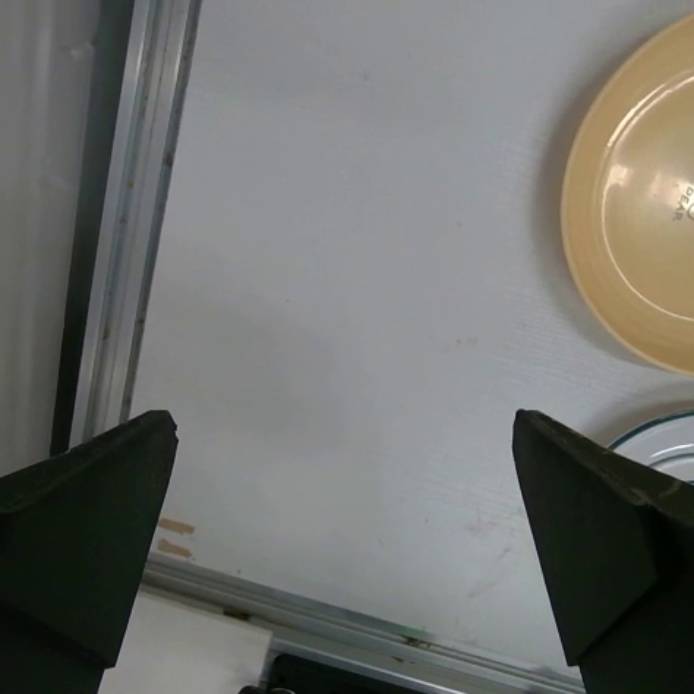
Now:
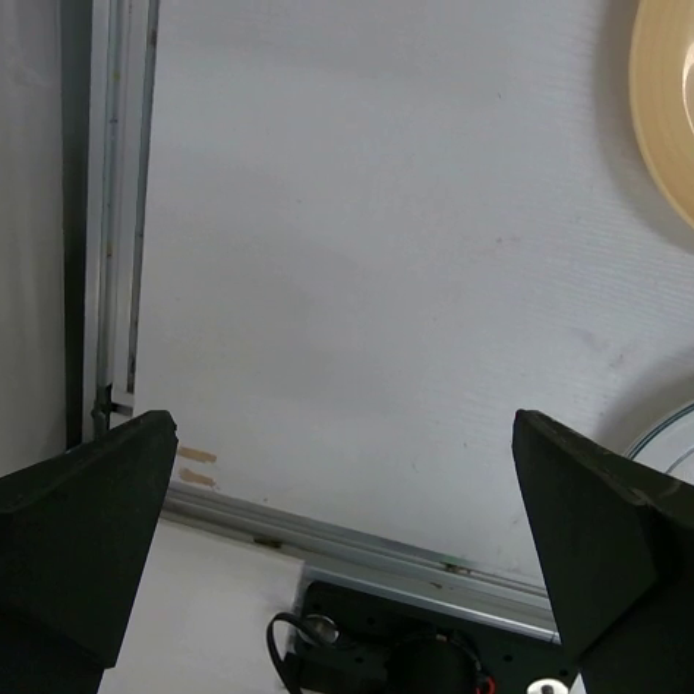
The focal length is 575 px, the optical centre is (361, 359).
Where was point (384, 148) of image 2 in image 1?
[361, 260]
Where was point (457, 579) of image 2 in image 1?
[418, 652]
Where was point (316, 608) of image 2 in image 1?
[282, 681]
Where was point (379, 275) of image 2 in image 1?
[354, 367]
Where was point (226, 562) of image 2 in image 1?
[195, 635]
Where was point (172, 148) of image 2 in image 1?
[176, 250]
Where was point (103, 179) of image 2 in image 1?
[109, 271]
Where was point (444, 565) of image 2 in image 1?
[405, 639]
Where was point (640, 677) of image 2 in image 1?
on the gripper
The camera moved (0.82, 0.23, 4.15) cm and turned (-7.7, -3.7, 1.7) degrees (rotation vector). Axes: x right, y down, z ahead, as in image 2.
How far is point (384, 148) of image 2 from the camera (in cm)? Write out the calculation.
Match in image 1: (361, 260)
Lens distortion: small
Without the rotation = (361, 260) rotated by (7.7, 3.7, -1.7) degrees = (395, 177)
Shift in y = 177 - 148 = 29 px
Pixels from centre = 177 - 359 = -182 px
Depth = (focal length * move down - pixels from centre * move ahead) / shift = (575 * 0.23 - (-182) * 4.15) / 29 = (132.25 - (-755.3)) / 29 = 887.55 / 29 = 30.6 cm
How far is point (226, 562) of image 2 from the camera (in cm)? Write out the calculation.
Match in image 1: (195, 635)
Lens distortion: small
Without the rotation = (195, 635) rotated by (7.7, 3.7, -1.7) degrees = (249, 546)
Shift in x = 249 - 226 = 23 px
Pixels from centre = 249 - 361 = -112 px
Depth = (focal length * move right - pixels from centre * move ahead) / shift = (575 * 0.82 - (-112) * 4.15) / 23 = (471.5 - (-464.8)) / 23 = 936.3 / 23 = 40.7 cm
